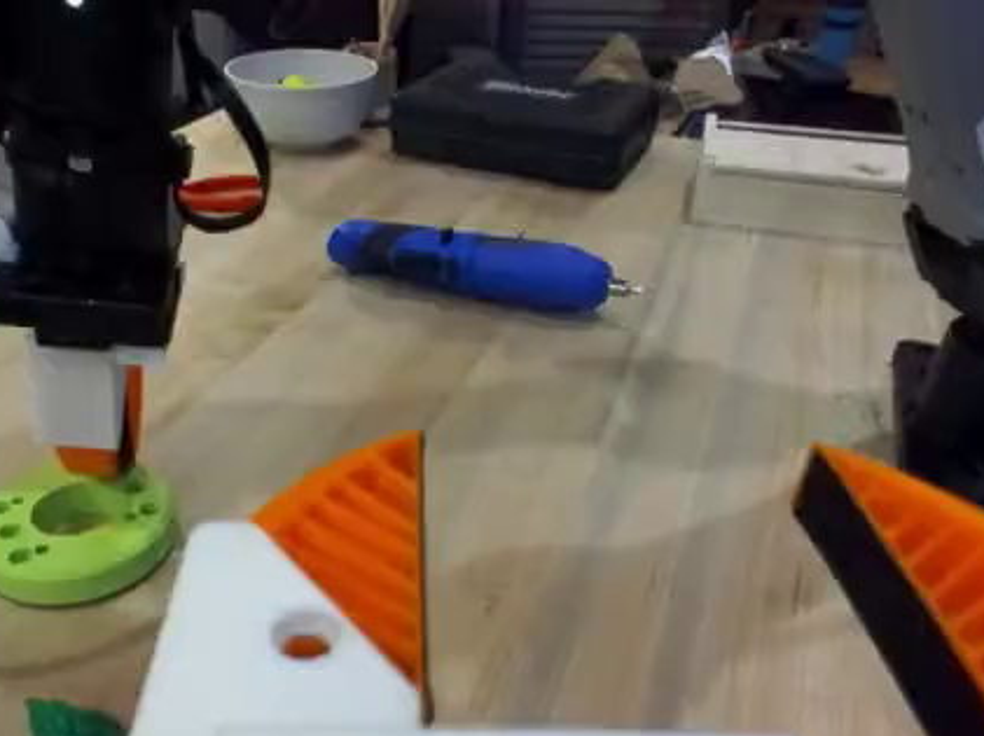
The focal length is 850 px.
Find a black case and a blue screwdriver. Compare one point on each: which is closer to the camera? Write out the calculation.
Black case: pixel (522, 117), depth ≈ 77.5 cm
Blue screwdriver: pixel (473, 265), depth ≈ 58.5 cm
Depths: 58.5 < 77.5
Closer: blue screwdriver
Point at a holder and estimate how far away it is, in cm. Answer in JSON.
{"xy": [43, 566], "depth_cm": 36.6}
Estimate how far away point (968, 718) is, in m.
0.145
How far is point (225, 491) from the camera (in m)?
0.437
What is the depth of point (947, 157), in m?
0.358
